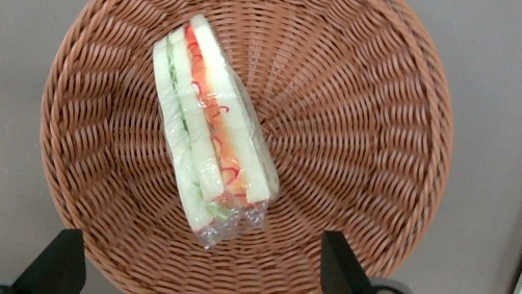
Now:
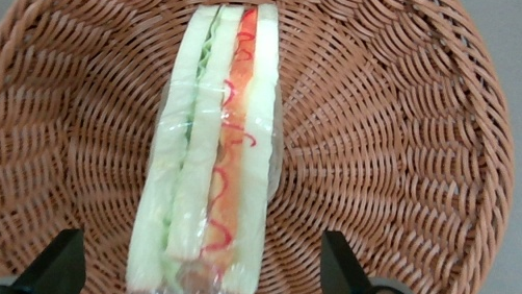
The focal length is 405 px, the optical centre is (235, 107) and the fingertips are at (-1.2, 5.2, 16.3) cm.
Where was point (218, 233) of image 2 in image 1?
[229, 173]
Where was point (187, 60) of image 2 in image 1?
[163, 83]
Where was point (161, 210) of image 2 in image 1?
[190, 179]
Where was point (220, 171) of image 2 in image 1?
[215, 138]
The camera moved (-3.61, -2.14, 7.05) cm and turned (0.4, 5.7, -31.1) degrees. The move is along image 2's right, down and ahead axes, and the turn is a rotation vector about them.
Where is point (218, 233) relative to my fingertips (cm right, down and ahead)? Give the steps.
Match in image 1: (229, 173)
Lens distortion: small
With the camera's turn undone = (229, 173) rotated by (-0.4, -5.7, 31.1) degrees = (156, 153)
Shift in y = 153 - 233 = -80 px
Pixels from centre = 153 - 107 = 46 px
Depth = (focal length * move down - pixels from centre * move ahead) / shift = (405 * (-2.14) - 46 * 7.05) / (-80) = (-866.7 - 324.3) / (-80) = -1191 / (-80) = 14.9 cm
Right of the camera = (x - centre x) * depth / focal length = (218 - 235) * 14.9 / 405 = -0.6 cm
Down from the camera = (y - centre y) * depth / focal length = (233 - 107) * 14.9 / 405 = 4.6 cm
From the fingertips = (right, down, depth) - fingertips = (-0.6, 4.6, 14.9) - (-1.2, 5.2, 16.3) = (0.6, -0.6, -1.4) cm
Is that point where the fingertips would close? yes
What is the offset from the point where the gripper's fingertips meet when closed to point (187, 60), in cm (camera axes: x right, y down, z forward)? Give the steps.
Match in image 1: (163, 83)
Lens distortion: small
With the camera's turn undone = (163, 83) rotated by (-0.4, -5.7, 31.1) degrees = (145, 40)
Shift in x = 145 - 187 = -42 px
Pixels from centre = 145 - 235 = -90 px
Depth = (focal length * move right - pixels from centre * move ahead) / shift = (405 * (-3.61) - (-90) * 7.05) / (-42) = (-1462.05 - (-634.5)) / (-42) = -827.55 / (-42) = 19.7 cm
Right of the camera = (x - centre x) * depth / focal length = (187 - 235) * 19.7 / 405 = -2.3 cm
Down from the camera = (y - centre y) * depth / focal length = (60 - 107) * 19.7 / 405 = -2.3 cm
From the fingertips = (right, down, depth) - fingertips = (-2.3, -2.3, 19.7) - (-1.2, 5.2, 16.3) = (-1.1, -7.5, 3.4) cm
Is that point where the fingertips would close? no
